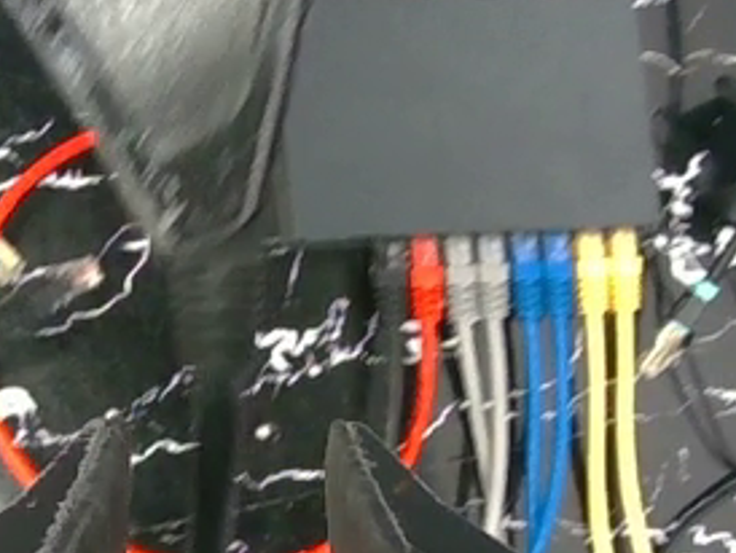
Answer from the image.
Is point (9, 221) further away from the camera than point (640, 232)? True or false?
False.
So how far is point (299, 489) from point (36, 52)? Answer in millimetres.
203 mm.
Compute the norm of the vector from point (100, 455) to point (640, 232). Answer in millimetres.
373 mm.
Straight-line distance, point (9, 221) to point (433, 414)? Answer in millimetres.
188 mm.
Give me the range from the camera to point (433, 414). Answer in millimetres.
439 mm.
How far into the scene is point (36, 52), counting from the camera? Answer in millimetres.
407 mm.
